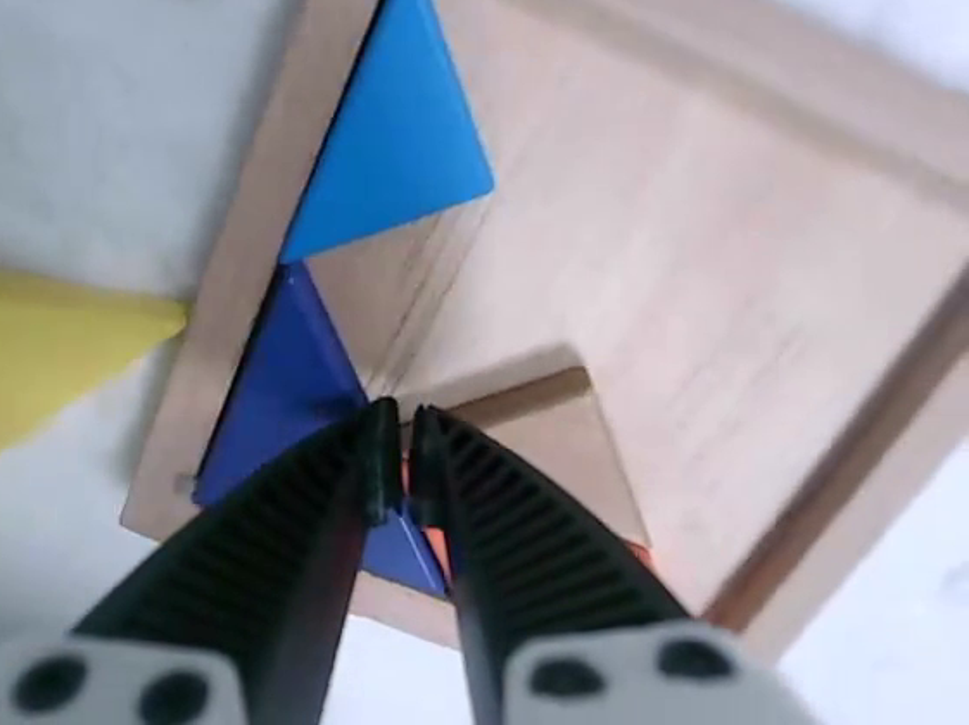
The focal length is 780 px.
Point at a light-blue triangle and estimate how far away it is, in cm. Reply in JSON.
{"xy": [403, 156], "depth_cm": 11.2}
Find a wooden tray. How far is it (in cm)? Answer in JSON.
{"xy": [724, 223], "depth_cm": 12.4}
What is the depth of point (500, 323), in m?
0.131
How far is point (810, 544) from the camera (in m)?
0.142
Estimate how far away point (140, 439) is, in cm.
14.0
